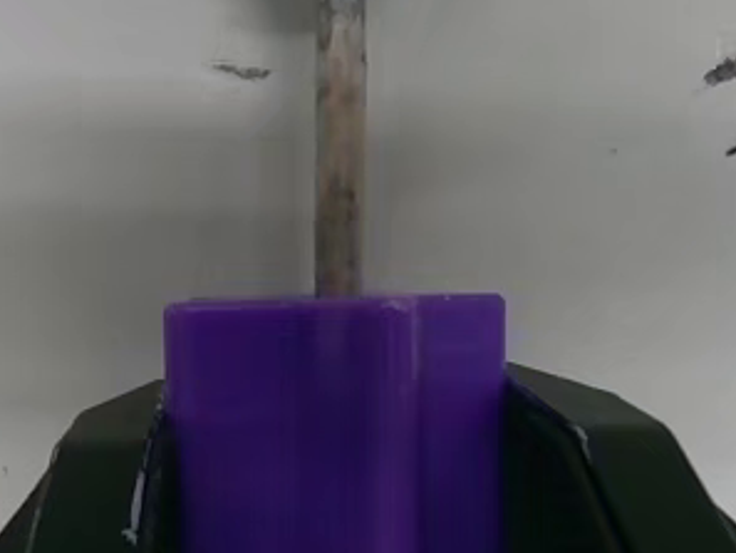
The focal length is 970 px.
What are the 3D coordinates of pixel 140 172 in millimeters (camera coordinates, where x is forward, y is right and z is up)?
(106, -25, 12)

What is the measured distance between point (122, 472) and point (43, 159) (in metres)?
0.04

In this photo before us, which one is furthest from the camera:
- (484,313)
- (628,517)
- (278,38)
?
(278,38)

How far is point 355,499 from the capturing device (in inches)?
3.18

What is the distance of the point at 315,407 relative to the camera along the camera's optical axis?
0.272ft

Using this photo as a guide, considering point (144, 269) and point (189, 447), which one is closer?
point (189, 447)

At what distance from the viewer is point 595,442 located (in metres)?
0.08

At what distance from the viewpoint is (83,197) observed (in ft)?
0.34

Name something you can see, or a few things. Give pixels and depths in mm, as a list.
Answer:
- purple block (338, 464): 82 mm

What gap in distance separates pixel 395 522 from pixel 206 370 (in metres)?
0.02

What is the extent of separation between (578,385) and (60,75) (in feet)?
0.20

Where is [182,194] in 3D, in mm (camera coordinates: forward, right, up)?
(107, -21, 9)

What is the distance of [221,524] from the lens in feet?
0.27

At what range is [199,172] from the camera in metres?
0.11

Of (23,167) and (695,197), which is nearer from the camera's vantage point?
(23,167)

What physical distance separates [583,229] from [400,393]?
5.0 cm

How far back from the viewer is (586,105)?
12.3 centimetres

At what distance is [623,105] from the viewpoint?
124 millimetres
